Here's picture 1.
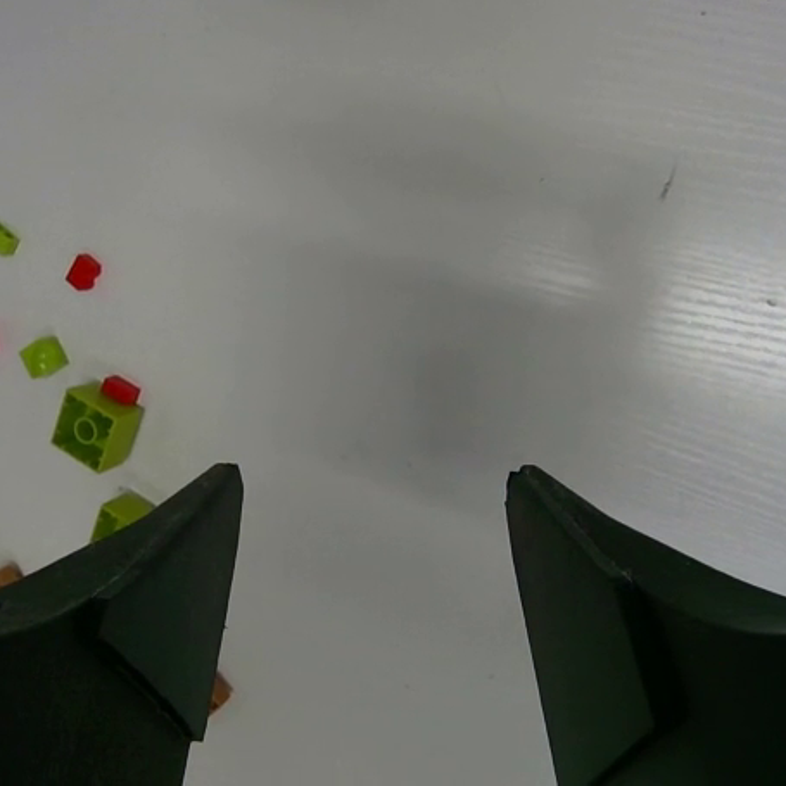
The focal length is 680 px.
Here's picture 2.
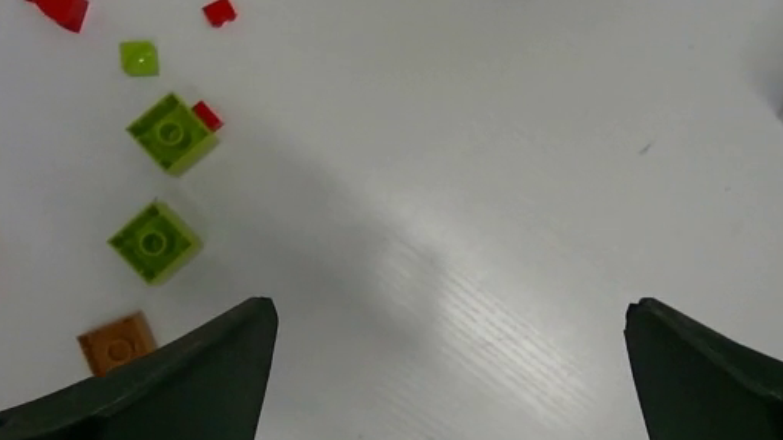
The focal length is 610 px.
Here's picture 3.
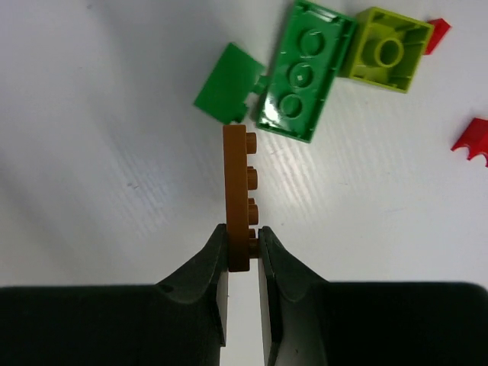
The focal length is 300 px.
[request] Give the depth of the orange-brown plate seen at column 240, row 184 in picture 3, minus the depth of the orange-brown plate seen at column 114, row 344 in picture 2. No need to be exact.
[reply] -8 inches.
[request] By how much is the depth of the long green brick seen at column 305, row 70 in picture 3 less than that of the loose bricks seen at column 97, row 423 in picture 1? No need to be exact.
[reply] 7 inches.
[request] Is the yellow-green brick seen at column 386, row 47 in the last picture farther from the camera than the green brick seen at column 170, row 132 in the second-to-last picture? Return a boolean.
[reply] False
